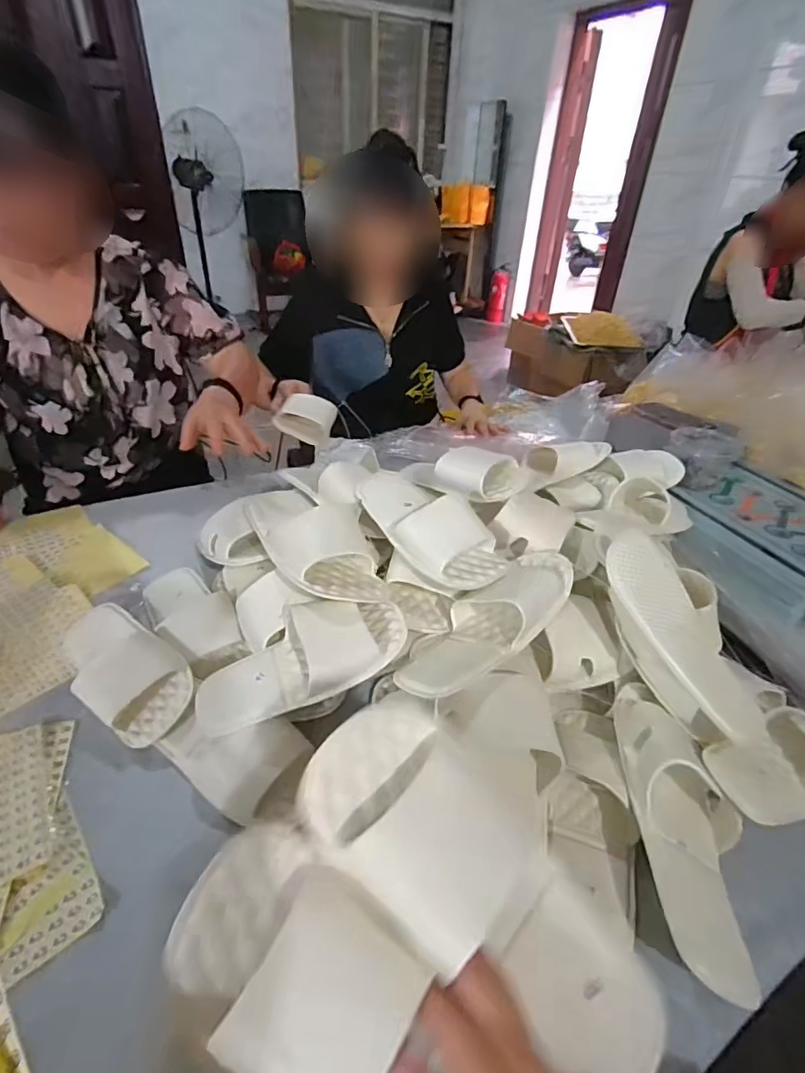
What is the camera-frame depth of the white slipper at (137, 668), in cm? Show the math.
Edge pixels: (76, 625), (177, 723)
Actual size across the line of sight ≈ 16.8 cm
Apparent size = √((177 - 76)² + (723 - 625)²) = 141 px
Focal length ≈ 520 px
Depth = focal length × actual size / apparent size = 520 × 16.8 / 141 = 62.0 cm
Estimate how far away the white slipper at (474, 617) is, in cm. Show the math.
Edge pixels: (396, 686), (571, 564)
Actual size across the line of sight ≈ 23.4 cm
Apparent size = √((571 - 396)² + (686 - 564)²) = 213 px
Depth = focal length × actual size / apparent size = 520 × 23.4 / 213 = 57.1 cm
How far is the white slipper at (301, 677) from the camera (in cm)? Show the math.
Edge pixels: (195, 698), (404, 619)
Actual size across the line of sight ≈ 23.4 cm
Apparent size = √((404 - 195)² + (698 - 619)²) = 223 px
Depth = focal length × actual size / apparent size = 520 × 23.4 / 223 = 54.6 cm
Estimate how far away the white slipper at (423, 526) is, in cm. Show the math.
Edge pixels: (383, 470), (476, 590)
Actual size across the line of sight ≈ 18.8 cm
Apparent size = √((476 - 383)² + (590 - 470)²) = 152 px
Depth = focal length × actual size / apparent size = 520 × 18.8 / 152 = 64.3 cm
